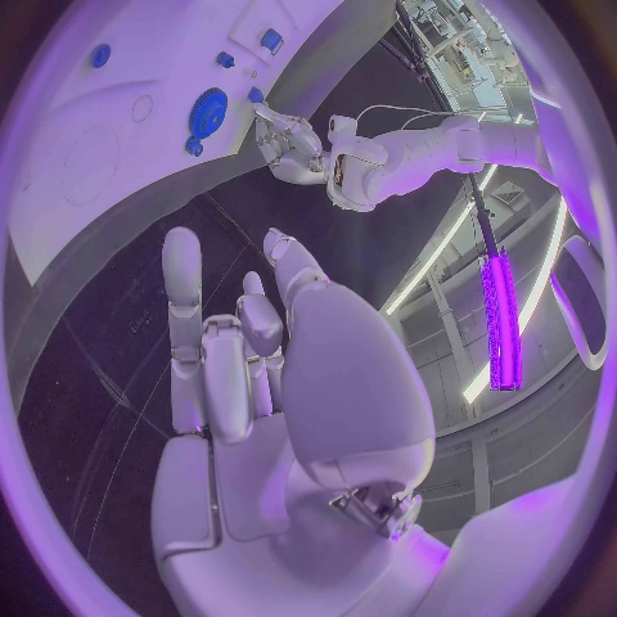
| distance camera to point (x=428, y=225) | 107.6 cm. |
| point (x=354, y=230) observed depth | 105.8 cm. |
| point (x=450, y=368) or point (x=404, y=244) in front | Point (x=404, y=244). |
| point (x=338, y=255) depth value | 112.5 cm. |
| distance from camera to point (x=404, y=247) | 113.7 cm. |
